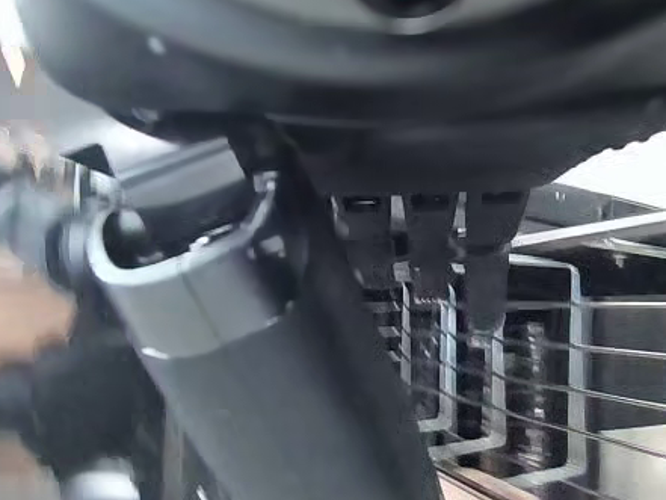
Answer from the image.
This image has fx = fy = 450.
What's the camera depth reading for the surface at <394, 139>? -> Approximately 2.5 inches
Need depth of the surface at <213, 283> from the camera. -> Approximately 2.3 inches
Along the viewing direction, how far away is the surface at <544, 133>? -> Approximately 2.4 inches
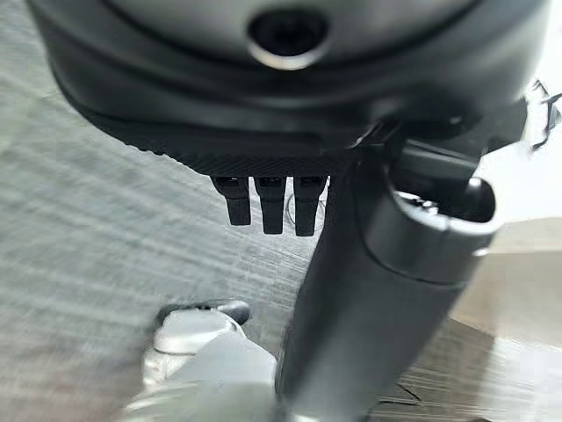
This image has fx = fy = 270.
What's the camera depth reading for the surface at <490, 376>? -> Approximately 46.3 inches
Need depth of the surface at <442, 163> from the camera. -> Approximately 2.2 inches
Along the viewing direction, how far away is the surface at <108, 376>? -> Approximately 19.8 inches
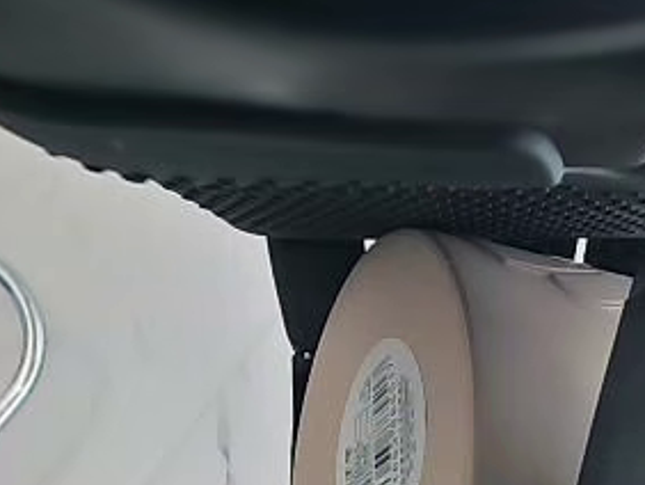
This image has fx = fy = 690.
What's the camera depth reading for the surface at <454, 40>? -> Approximately 2.0 inches
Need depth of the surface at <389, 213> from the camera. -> Approximately 3.7 inches
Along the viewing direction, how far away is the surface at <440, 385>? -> Approximately 3.0 inches
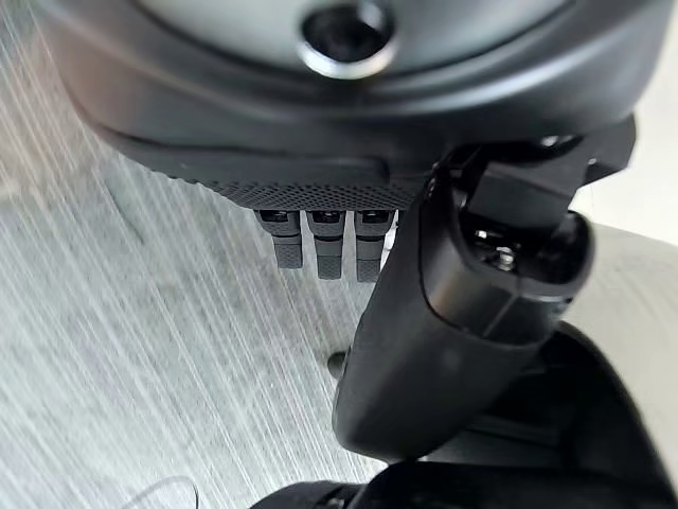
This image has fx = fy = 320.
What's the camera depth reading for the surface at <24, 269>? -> Approximately 21.6 inches
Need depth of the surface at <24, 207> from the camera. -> Approximately 20.7 inches
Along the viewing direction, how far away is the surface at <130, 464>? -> Approximately 26.4 inches
